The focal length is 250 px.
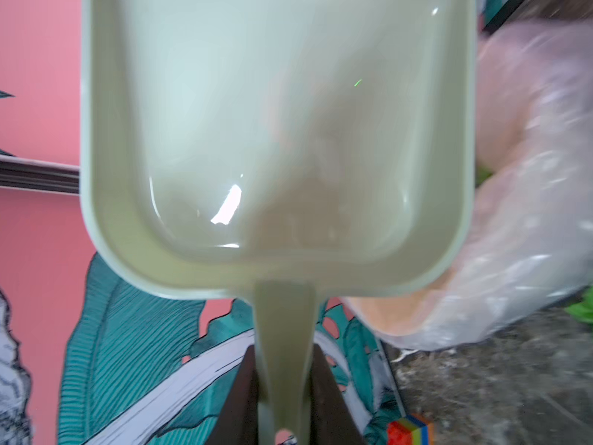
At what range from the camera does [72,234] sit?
41.1 centimetres

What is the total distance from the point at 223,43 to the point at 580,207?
18.8 cm

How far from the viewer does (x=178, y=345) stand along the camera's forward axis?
15.82 inches

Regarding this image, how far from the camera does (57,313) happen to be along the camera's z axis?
0.349m

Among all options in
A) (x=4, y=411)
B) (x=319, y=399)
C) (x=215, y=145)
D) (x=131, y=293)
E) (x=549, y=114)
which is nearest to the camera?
(x=319, y=399)

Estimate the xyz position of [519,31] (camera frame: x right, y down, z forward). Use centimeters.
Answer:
(13.7, -11.0, 15.7)

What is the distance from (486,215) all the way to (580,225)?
4.7cm

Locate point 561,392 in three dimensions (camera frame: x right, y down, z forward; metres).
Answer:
(0.305, 0.183, 0.310)

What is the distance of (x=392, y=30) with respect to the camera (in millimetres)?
91

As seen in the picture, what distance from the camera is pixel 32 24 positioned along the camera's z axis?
29.1 cm

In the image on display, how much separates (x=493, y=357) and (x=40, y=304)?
0.647 metres

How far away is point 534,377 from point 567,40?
14.26 inches

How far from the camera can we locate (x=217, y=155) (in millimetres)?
92

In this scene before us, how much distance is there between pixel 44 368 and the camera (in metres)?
0.315

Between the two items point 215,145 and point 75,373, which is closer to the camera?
point 215,145

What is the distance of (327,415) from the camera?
6.5 centimetres

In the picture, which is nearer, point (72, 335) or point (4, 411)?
point (4, 411)

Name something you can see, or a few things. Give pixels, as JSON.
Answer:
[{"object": "pale green dustpan", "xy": [279, 134]}]
